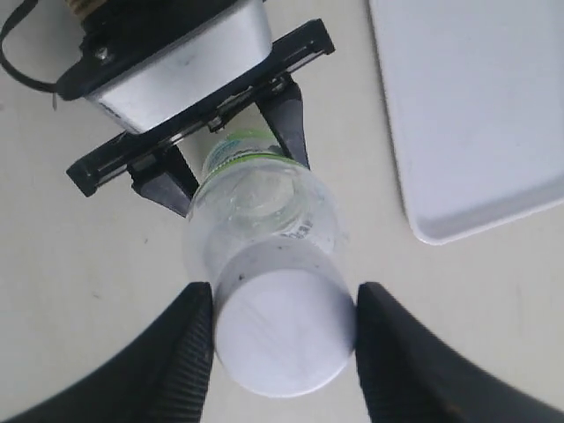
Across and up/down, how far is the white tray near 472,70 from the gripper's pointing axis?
Right: 17.0cm; up: 4.2cm.
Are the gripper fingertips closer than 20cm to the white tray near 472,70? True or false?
False.
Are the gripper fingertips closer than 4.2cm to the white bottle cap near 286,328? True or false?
True.
